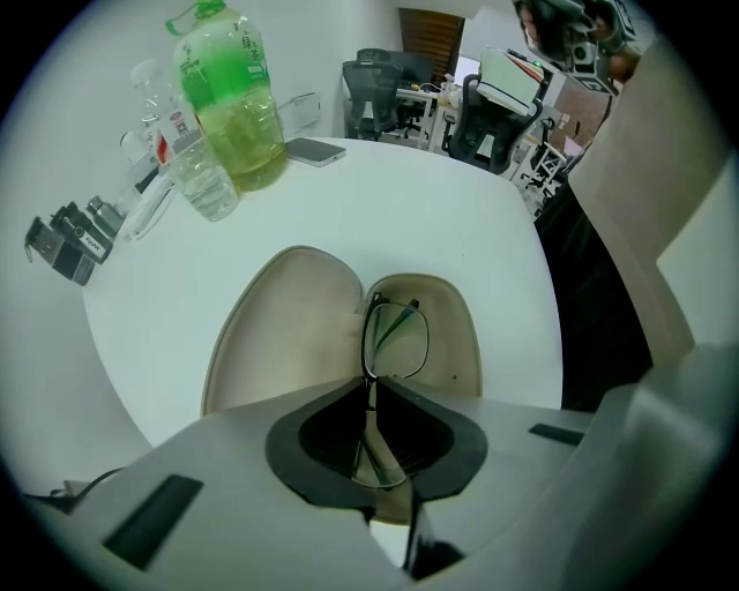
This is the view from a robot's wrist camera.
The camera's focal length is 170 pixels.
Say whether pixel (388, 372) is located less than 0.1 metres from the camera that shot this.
No
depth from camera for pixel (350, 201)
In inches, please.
About 8.5 inches
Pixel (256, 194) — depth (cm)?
About 22.6 centimetres
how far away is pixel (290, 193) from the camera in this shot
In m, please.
About 0.225 metres
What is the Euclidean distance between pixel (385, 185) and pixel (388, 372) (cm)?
About 24.9 centimetres
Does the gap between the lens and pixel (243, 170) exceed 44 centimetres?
No
